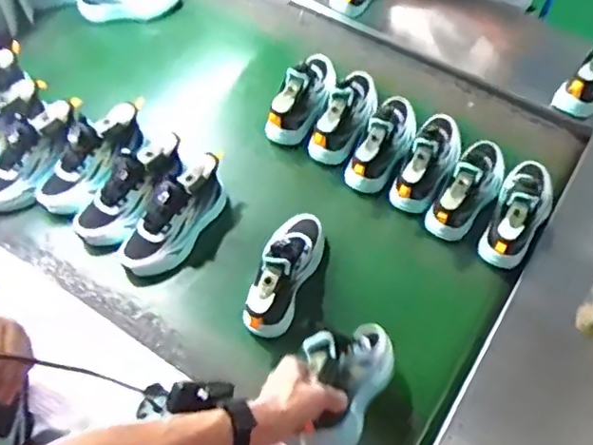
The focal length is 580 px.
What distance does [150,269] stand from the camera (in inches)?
37.17

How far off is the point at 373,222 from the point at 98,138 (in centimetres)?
48.0

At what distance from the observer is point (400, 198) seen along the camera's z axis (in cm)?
97.6

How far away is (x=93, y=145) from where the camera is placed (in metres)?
0.984

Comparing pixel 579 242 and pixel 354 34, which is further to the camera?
pixel 354 34

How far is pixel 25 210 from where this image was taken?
1038mm

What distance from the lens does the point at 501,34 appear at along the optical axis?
52.65 inches

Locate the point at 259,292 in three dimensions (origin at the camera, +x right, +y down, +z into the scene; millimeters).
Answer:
(-52, 100, 840)

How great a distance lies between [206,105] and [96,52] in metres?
0.365

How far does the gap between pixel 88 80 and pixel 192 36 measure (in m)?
0.260

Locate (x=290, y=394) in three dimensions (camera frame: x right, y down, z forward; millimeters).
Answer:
(-6, 179, 607)

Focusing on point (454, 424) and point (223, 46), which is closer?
point (454, 424)

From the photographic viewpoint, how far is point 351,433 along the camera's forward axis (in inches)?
27.46

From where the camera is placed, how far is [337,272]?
0.958m

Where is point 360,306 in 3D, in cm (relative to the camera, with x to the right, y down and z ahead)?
(10.5, 13.7, 94.7)

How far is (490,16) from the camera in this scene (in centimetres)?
132.2

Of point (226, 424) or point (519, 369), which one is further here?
point (519, 369)

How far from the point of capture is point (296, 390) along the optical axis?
61.4 cm

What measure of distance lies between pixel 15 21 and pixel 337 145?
69.9 cm

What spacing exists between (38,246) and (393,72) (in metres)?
0.747

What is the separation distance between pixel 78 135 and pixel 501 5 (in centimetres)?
95.4

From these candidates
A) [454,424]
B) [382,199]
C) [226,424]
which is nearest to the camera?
[226,424]

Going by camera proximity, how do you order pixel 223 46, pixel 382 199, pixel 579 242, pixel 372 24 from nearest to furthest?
pixel 579 242
pixel 382 199
pixel 372 24
pixel 223 46
